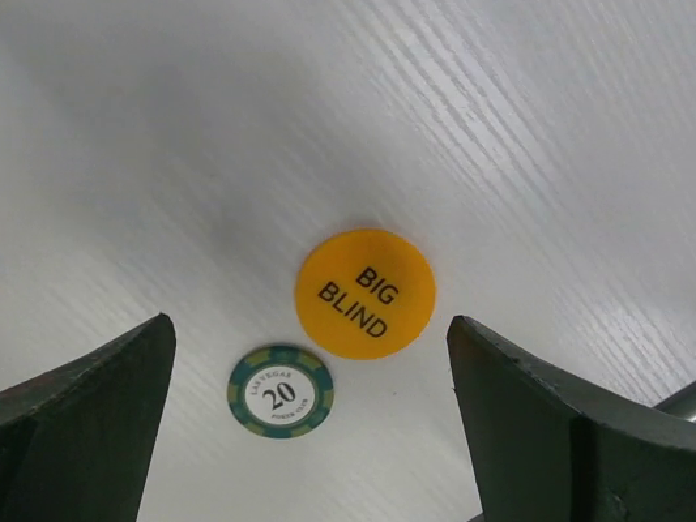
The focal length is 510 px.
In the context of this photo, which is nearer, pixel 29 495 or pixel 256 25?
pixel 29 495

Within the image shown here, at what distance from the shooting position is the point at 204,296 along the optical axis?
176 millimetres

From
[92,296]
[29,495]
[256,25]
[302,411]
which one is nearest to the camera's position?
[29,495]

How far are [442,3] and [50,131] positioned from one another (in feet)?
0.41

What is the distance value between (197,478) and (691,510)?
18.6 centimetres

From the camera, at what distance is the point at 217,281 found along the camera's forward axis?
174 mm

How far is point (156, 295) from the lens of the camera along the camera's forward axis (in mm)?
174

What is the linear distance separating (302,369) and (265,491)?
6.1cm

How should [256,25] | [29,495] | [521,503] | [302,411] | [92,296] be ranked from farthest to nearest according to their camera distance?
[302,411], [92,296], [256,25], [521,503], [29,495]

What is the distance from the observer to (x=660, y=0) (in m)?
0.15

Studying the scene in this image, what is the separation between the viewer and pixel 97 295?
6.78 inches

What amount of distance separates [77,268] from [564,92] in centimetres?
16.8

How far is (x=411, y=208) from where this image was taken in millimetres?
170

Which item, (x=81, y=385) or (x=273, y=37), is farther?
(x=273, y=37)

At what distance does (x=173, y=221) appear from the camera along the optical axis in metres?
0.17

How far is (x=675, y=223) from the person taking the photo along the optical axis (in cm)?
18.0

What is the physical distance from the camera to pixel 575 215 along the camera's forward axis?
17.6 centimetres

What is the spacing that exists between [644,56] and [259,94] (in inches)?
4.67

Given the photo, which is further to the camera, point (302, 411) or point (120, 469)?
point (302, 411)

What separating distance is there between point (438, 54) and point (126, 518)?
0.483 feet

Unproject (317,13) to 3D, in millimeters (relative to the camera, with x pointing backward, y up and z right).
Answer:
(-147, 72, -9)

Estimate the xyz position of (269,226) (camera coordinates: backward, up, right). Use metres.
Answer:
(-0.168, 0.011, -0.026)

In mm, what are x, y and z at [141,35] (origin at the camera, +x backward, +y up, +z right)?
(-145, 65, -60)
